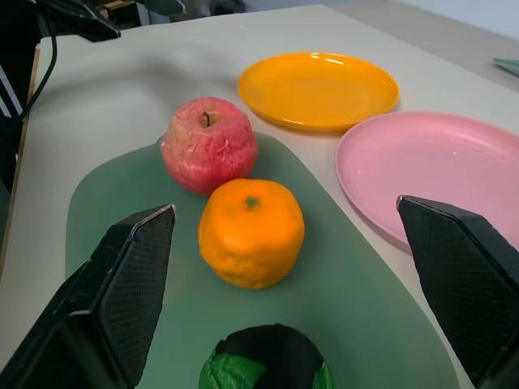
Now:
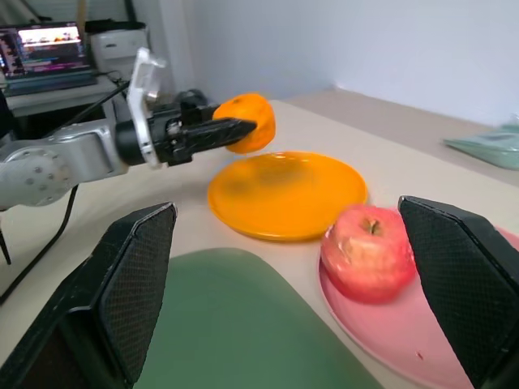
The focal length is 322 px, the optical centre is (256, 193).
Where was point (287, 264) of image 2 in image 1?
[307, 151]
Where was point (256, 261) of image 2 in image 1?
[278, 144]
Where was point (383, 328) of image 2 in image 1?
[388, 209]
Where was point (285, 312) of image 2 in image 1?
[300, 187]
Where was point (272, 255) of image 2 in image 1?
[294, 143]
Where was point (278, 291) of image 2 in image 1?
[296, 170]
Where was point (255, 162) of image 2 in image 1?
[289, 58]
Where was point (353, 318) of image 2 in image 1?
[363, 198]
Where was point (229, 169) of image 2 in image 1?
[262, 62]
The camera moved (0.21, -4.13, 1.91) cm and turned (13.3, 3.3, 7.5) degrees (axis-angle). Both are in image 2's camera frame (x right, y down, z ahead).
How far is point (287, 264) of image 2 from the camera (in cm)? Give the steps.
Match in image 1: (307, 151)
Lens distortion: small
Corrected for the turn = (307, 151) rotated by (-13.3, -3.3, -7.5) degrees = (287, 221)
Disparity in y = 221 - 264 = -43 px
Pixels from centre = 221 - 193 = 28 px
Depth = (focal length * move down - pixels from centre * move ahead) / disparity = (322 * (-4.13) - 28 * 1.91) / (-43) = (-1329.86 - 53.48) / (-43) = -1383.34 / (-43) = 32.2 cm
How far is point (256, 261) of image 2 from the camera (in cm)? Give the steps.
Match in image 1: (278, 144)
Lens distortion: small
Corrected for the turn = (278, 144) rotated by (-13.3, -3.3, -7.5) degrees = (258, 218)
Disparity in y = 218 - 261 = -43 px
Pixels from centre = 218 - 193 = 25 px
Depth = (focal length * move down - pixels from centre * move ahead) / disparity = (322 * (-4.13) - 25 * 1.91) / (-43) = (-1329.86 - 47.75) / (-43) = -1377.61 / (-43) = 32.0 cm
